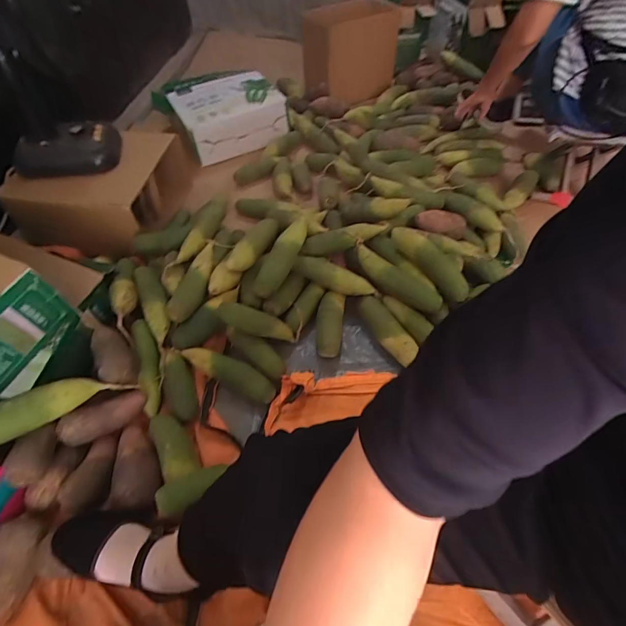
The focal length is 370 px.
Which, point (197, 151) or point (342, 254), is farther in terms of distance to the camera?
point (197, 151)

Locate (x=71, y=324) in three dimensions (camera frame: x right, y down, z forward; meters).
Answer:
(-0.467, 0.023, 0.729)

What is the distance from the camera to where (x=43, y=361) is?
0.69 metres

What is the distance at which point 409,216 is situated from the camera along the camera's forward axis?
96.3 cm

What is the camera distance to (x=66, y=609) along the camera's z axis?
56.3 centimetres

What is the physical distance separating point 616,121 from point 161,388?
1224 millimetres

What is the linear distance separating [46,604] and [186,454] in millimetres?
279

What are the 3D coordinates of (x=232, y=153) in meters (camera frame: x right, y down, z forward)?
(-0.283, -0.564, 1.332)

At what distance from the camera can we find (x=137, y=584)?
0.51 m

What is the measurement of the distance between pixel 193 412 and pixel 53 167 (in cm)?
77.7

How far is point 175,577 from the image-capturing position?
0.47 m

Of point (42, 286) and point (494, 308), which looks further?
point (42, 286)

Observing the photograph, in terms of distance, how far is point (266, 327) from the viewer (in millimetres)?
799

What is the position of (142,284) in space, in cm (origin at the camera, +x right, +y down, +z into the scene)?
(-37.9, -6.4, 83.4)

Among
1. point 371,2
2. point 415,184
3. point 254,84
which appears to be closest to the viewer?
point 415,184

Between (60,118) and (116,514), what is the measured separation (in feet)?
3.42

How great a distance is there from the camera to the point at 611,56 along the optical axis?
0.85 meters

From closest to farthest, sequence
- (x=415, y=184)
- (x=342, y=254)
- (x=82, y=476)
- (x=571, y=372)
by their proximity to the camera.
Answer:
(x=571, y=372)
(x=82, y=476)
(x=342, y=254)
(x=415, y=184)

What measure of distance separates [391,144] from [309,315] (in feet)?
2.71

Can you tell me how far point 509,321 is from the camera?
180 millimetres

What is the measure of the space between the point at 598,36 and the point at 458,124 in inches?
22.17

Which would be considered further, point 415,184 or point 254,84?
point 254,84

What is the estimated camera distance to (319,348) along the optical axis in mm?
822
